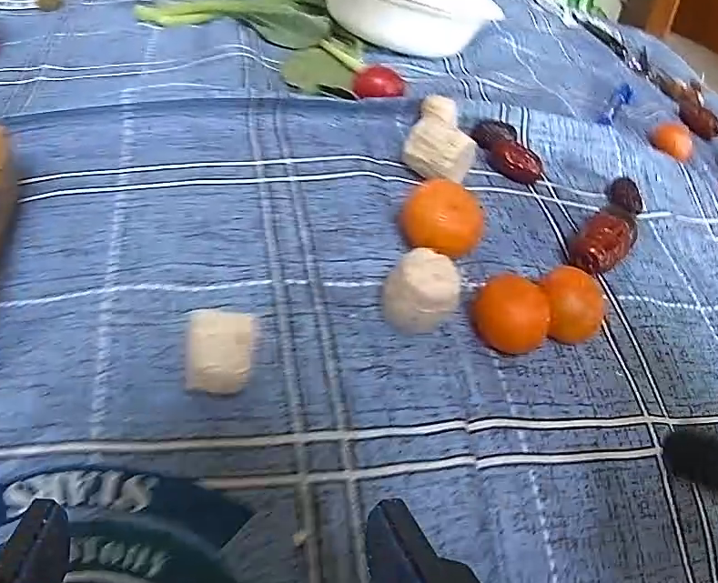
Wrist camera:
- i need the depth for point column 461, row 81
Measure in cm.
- 38.9cm
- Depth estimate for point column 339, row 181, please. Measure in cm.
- 28.0cm
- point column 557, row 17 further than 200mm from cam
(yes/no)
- yes
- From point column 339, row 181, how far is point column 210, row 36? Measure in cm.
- 18.9cm
